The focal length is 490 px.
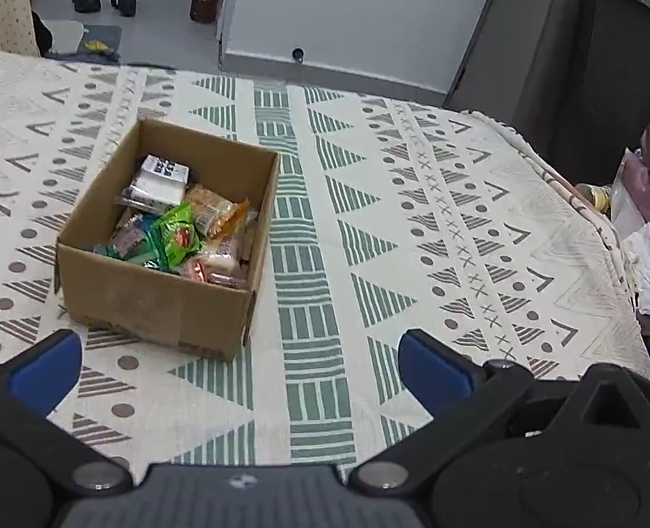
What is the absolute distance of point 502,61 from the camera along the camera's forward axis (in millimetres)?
1527

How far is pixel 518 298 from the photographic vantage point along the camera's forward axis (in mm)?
570

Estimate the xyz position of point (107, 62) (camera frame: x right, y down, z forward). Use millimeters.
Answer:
(-756, -715, 1486)

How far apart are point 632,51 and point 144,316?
977 mm

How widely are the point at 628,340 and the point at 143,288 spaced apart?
585 mm

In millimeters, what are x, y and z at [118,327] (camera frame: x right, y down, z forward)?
(-169, 55, 375)

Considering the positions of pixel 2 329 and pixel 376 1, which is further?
pixel 376 1

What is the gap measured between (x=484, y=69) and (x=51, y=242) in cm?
164.6

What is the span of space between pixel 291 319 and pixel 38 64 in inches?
23.19

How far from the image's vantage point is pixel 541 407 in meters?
0.09

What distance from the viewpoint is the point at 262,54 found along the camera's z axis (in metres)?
1.67

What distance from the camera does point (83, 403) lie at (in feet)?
1.11

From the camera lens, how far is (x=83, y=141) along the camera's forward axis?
22.01 inches

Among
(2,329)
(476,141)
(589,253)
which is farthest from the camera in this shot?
(476,141)

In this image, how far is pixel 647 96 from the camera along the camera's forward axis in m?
0.83

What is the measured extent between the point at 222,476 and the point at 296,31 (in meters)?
1.78

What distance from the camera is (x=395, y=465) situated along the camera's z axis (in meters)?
0.07

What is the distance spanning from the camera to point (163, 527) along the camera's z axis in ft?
0.17

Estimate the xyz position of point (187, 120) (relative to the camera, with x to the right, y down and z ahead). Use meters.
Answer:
(-0.191, -0.203, 0.642)

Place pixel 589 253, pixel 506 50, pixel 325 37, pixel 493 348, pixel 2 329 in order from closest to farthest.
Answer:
1. pixel 2 329
2. pixel 493 348
3. pixel 589 253
4. pixel 506 50
5. pixel 325 37

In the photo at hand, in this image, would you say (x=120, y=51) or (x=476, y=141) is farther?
(x=120, y=51)

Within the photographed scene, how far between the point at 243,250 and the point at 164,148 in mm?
137

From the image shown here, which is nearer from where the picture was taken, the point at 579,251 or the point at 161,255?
the point at 161,255
